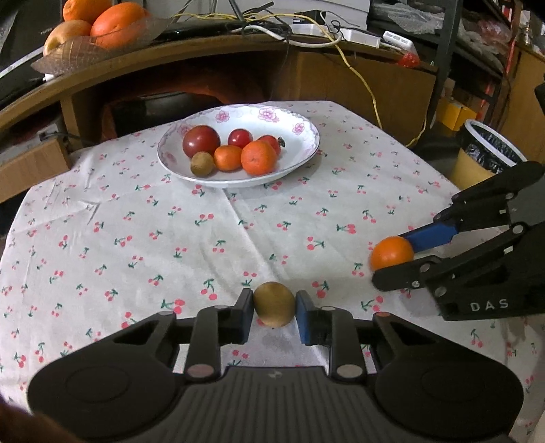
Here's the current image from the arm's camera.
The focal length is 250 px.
closer to viewer point (490, 237) vs point (370, 75)	Point (490, 237).
point (353, 200) z distance from camera	9.6 in.
distance to point (314, 208) minus distance to point (107, 326)	3.5 in.
point (160, 117) distance from viewpoint	16.2 in.
